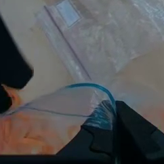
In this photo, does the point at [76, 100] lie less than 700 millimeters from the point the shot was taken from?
yes
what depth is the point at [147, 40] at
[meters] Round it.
Maybe 0.27 meters.
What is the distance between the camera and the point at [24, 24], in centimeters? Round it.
Its depth is about 35 centimeters.
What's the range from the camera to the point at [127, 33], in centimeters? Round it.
I'd estimate 29 centimeters.
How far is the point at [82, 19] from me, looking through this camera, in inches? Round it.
12 inches, roughly.
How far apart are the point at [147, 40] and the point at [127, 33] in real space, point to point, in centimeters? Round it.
Just about 3 centimeters.
